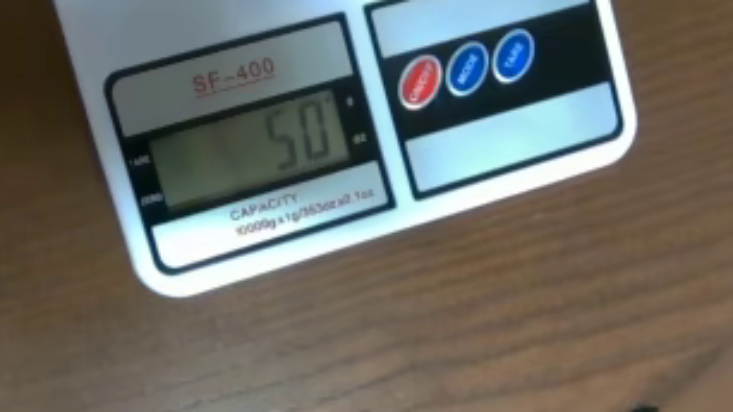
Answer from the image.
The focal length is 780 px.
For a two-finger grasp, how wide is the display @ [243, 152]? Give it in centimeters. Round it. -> roughly 2 centimeters
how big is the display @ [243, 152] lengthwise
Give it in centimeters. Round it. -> roughly 5 centimeters
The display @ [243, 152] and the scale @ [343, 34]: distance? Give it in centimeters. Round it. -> roughly 4 centimeters
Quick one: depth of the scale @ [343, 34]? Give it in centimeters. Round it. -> roughly 21 centimeters
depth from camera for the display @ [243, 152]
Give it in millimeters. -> roughly 207 millimeters
